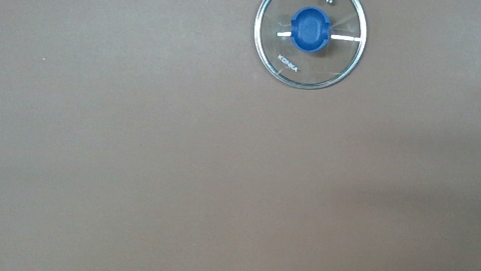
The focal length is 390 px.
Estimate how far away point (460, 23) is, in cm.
58.9
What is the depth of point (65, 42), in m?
0.618
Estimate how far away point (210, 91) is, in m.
0.626
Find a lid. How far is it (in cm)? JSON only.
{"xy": [309, 31], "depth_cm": 54.6}
